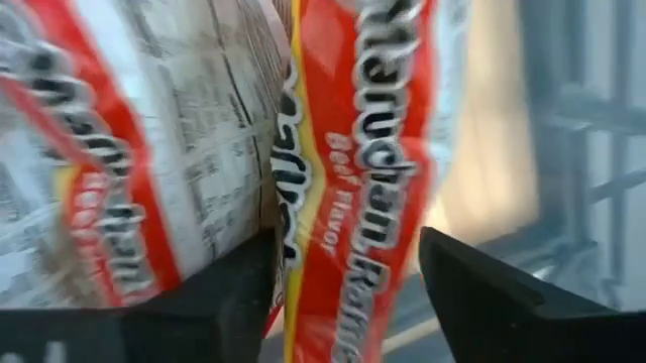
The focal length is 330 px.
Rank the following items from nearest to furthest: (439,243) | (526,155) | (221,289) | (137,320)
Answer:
1. (137,320)
2. (221,289)
3. (439,243)
4. (526,155)

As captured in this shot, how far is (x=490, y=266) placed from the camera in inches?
2.97

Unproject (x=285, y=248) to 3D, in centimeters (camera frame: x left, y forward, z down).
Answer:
(1.0, 9.1, 1.8)

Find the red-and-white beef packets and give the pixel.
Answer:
(352, 192)

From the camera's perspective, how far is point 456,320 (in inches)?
3.26

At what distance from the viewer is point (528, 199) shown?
0.201 m

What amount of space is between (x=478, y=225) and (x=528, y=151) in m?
0.052

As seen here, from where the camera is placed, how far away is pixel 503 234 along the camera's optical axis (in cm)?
20.4

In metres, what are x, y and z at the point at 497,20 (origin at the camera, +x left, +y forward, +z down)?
(-0.091, 0.166, -0.084)

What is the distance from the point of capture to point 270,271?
0.301ft

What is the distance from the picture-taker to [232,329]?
0.214 feet

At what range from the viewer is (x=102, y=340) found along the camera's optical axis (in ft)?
0.114

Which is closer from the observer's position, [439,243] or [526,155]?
[439,243]

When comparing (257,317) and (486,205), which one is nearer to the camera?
(257,317)

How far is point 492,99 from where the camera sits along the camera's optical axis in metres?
0.177

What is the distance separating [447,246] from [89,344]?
0.264 feet
